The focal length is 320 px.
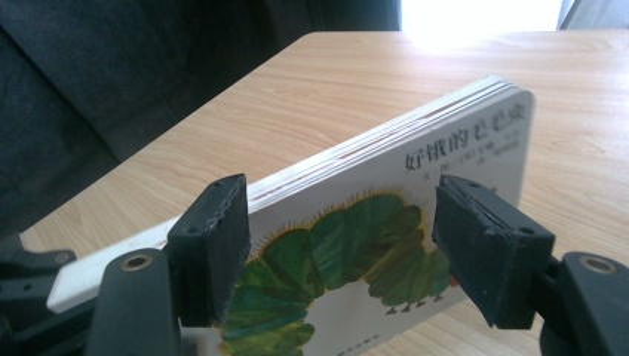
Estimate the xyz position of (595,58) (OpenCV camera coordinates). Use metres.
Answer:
(0.282, -0.119, 0.321)

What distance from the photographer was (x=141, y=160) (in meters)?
0.427

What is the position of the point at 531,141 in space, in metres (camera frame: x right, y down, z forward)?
(0.180, -0.030, 0.264)

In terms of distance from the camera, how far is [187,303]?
0.222 feet

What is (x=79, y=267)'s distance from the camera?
115 mm

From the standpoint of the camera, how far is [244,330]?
0.404 feet

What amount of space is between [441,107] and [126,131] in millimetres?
1150

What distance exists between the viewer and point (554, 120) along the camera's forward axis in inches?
10.77

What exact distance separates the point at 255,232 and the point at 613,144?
28.2 cm

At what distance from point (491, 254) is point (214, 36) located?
1258 millimetres

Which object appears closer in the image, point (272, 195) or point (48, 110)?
point (272, 195)

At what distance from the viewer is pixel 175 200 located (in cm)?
34.0

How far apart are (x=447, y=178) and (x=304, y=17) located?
1.483 m

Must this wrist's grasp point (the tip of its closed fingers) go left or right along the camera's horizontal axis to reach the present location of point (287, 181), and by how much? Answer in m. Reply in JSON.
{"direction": "left", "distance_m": 0.018}

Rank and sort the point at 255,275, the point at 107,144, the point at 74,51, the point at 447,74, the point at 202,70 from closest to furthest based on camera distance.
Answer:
the point at 255,275 → the point at 447,74 → the point at 74,51 → the point at 107,144 → the point at 202,70

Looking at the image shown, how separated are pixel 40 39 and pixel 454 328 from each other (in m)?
1.102

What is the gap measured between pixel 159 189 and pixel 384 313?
29.9 centimetres

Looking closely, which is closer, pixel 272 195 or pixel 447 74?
pixel 272 195

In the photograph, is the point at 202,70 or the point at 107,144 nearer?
the point at 107,144

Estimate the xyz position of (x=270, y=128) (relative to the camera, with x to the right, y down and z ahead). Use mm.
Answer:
(-53, -60, 395)

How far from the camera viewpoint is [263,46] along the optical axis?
132.8 centimetres

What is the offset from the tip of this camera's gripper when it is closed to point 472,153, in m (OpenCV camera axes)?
(0.048, -0.015, 0.003)

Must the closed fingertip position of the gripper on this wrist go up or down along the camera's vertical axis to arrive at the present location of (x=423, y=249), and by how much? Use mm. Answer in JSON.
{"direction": "down", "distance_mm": 25}

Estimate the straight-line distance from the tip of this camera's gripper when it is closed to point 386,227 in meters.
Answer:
0.025

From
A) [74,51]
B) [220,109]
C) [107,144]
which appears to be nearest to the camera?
[220,109]

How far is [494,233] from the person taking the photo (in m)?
0.070

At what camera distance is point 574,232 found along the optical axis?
7.86 inches
